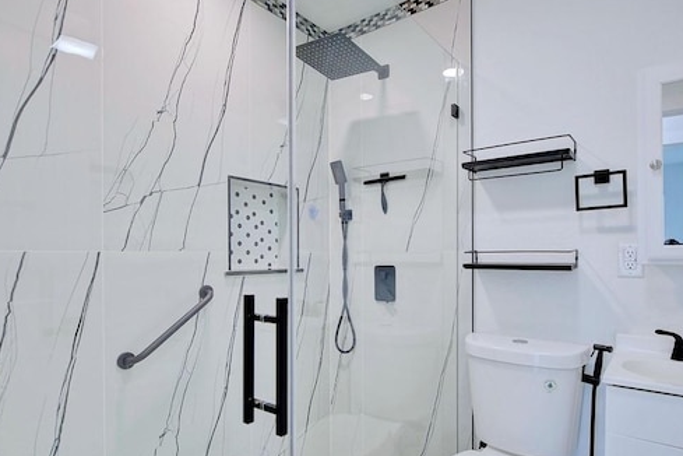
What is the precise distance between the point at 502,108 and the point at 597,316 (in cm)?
95

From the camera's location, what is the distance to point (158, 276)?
1.50 metres

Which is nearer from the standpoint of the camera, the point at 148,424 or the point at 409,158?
the point at 148,424

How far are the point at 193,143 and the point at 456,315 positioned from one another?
133cm

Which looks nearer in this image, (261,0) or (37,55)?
(37,55)

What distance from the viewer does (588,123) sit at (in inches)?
61.9

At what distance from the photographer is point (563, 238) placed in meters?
1.59

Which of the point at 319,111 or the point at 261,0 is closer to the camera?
the point at 319,111

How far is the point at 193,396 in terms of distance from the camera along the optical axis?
157 cm

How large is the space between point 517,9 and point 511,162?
704 mm

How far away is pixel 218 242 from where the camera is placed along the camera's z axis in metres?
1.65

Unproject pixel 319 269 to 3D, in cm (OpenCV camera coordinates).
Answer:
(-8, 16, 154)

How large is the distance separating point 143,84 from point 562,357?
1761 millimetres

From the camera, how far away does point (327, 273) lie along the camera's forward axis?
1582 mm

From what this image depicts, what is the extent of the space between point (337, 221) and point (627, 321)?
115 centimetres

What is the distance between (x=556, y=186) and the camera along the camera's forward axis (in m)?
1.63

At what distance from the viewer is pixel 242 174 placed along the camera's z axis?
1.72 meters

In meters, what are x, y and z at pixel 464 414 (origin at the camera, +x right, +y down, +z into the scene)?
(0.56, 0.84, 1.75)

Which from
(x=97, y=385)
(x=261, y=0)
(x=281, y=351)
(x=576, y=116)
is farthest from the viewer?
(x=261, y=0)

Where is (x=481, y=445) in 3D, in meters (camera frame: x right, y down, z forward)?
(0.57, 0.88, 1.56)

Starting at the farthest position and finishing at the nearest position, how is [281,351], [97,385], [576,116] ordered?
[576,116] → [97,385] → [281,351]

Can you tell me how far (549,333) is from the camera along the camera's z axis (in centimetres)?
160

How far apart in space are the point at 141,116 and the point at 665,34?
189cm
